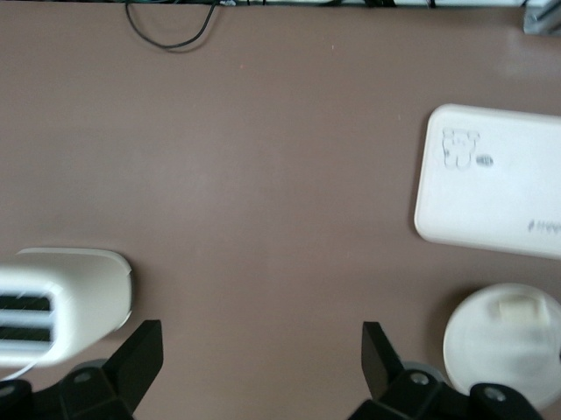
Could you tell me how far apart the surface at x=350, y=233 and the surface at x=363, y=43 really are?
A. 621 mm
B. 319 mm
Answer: B
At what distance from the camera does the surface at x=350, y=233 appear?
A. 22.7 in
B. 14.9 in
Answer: A
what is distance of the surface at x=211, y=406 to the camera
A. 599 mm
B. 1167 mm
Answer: A
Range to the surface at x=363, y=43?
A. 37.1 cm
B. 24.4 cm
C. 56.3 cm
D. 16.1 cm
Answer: C
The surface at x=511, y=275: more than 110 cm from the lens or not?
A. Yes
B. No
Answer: B
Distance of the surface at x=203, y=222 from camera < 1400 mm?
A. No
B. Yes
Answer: B
